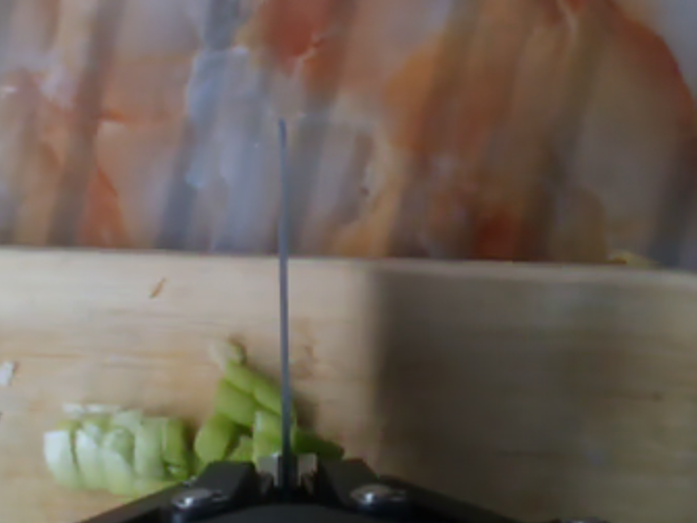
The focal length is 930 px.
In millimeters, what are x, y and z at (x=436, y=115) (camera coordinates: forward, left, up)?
(307, -29, 48)

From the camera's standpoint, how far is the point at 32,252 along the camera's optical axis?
0.317 meters

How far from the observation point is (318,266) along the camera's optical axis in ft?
0.994

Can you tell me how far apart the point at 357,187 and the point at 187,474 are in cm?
11.0

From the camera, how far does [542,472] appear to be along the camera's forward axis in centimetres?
30.0

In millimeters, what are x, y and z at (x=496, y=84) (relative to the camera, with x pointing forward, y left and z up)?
(304, -48, 57)

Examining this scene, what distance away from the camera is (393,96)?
1.013 ft

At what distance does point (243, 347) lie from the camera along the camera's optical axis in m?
0.308

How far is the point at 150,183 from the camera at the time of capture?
12.76 inches

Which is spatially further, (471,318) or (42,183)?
(42,183)

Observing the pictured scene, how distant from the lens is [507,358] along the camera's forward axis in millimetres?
297

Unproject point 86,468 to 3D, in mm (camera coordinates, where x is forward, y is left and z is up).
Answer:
(319, 89, -70)

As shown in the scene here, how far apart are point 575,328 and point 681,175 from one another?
59mm

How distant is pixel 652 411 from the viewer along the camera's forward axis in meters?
0.293

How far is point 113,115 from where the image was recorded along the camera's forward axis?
1.058 ft

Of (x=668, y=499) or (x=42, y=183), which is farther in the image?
(x=42, y=183)

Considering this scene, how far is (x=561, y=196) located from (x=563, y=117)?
0.083ft

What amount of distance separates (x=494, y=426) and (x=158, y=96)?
15.7cm

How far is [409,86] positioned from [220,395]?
0.119 meters

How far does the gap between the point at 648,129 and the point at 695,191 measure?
24 mm
